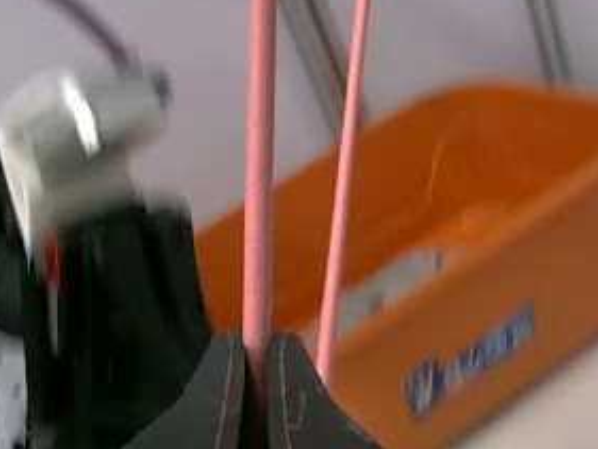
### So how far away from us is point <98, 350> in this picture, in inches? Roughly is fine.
That's 13 in.

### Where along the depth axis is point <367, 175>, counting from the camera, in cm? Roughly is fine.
Maybe 84 cm.

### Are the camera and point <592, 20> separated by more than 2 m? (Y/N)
N

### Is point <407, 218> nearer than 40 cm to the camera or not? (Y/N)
N

